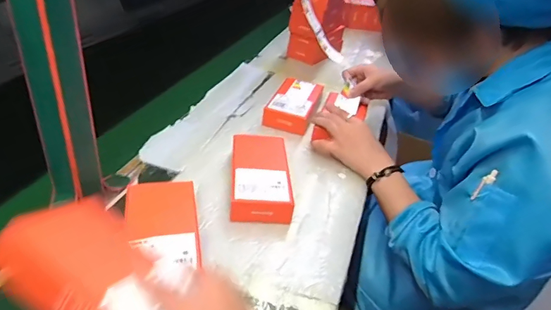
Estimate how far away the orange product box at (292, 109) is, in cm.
92.1
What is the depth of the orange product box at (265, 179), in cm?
68.1
